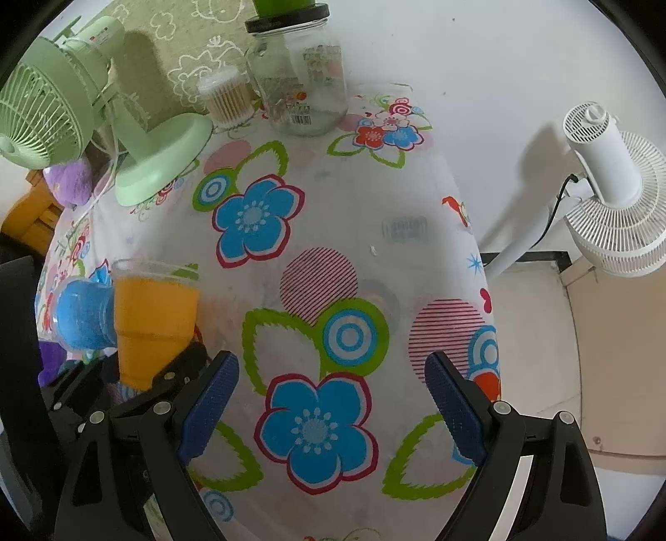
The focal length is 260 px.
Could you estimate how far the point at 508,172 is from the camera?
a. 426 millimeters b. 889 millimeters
a.
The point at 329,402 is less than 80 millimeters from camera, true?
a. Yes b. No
b.
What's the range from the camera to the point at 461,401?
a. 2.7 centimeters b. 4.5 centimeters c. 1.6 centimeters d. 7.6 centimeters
d.
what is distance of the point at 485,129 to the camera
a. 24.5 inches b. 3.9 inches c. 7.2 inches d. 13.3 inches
d.
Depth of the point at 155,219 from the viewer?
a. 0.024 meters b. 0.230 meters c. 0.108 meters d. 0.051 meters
b.
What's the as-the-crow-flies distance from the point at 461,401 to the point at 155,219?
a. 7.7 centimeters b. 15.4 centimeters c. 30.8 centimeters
c.
